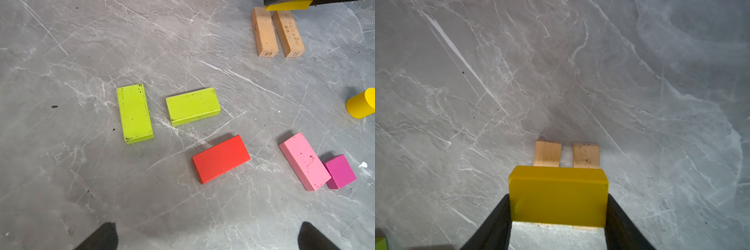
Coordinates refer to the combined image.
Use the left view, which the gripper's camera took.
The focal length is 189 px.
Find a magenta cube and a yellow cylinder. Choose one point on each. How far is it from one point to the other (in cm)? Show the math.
Magenta cube: pixel (340, 171), depth ~ 22.5 cm
Yellow cylinder: pixel (365, 102), depth ~ 24.6 cm
Gap in the image plane ~ 9.2 cm
Depth gap = 24.6 - 22.5 = 2.1 cm
Distance = sqrt(gap in the image plane**2 + depth gap**2) = sqrt(9.2**2 + 2.1**2) = 9.4 cm
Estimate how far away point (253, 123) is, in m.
0.245
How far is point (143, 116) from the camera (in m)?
0.210
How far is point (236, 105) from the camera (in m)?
0.249
